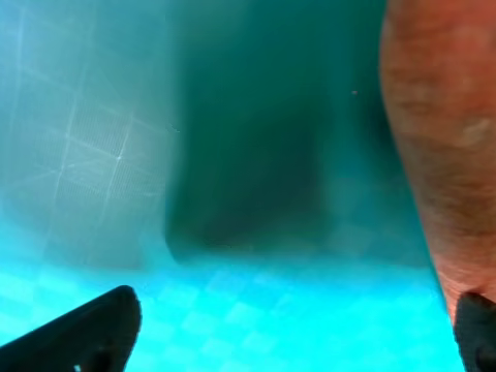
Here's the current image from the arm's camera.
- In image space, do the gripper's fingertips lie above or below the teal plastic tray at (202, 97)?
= below
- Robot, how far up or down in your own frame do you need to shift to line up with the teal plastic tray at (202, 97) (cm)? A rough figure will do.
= 6 up
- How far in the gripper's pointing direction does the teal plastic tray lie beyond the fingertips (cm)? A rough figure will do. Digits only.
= 1
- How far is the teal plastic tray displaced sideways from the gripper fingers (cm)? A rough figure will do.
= 2 left
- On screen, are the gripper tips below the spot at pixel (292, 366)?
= no
